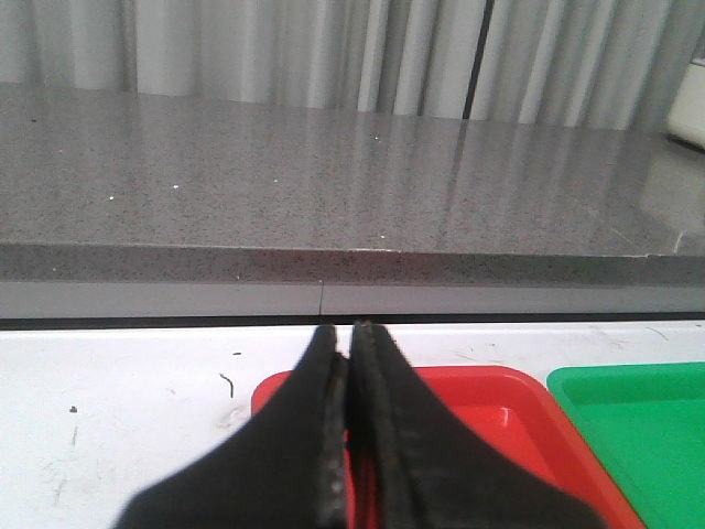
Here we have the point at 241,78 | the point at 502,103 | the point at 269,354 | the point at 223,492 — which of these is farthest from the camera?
the point at 502,103

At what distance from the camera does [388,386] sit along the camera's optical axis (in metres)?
0.09

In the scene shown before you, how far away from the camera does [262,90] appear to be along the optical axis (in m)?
1.04

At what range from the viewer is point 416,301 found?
614 mm

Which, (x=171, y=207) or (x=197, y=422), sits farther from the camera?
(x=171, y=207)

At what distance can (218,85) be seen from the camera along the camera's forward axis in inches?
40.85

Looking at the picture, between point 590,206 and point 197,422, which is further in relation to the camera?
point 590,206

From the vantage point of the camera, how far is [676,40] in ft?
3.83

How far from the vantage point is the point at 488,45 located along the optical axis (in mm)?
1052

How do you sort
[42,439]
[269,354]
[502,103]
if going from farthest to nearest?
[502,103], [269,354], [42,439]

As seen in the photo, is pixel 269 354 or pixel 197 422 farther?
pixel 269 354

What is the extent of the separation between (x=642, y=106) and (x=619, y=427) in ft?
3.21

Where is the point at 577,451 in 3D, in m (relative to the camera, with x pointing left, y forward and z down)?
(-0.176, 0.427, 0.165)

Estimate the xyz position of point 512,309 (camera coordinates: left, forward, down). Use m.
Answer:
(-0.190, 0.644, 0.082)

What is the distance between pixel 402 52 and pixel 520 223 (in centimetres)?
49.5

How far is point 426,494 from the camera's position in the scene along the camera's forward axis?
6.2 centimetres

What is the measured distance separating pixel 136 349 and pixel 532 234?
457mm

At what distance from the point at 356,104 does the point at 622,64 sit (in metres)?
0.59

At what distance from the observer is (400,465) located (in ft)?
0.23

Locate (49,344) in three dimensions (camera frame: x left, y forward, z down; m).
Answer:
(0.289, 0.517, 0.099)

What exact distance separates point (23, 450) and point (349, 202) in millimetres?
416

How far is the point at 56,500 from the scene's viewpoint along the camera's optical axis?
37.3 cm

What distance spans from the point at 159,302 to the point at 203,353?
0.246 feet
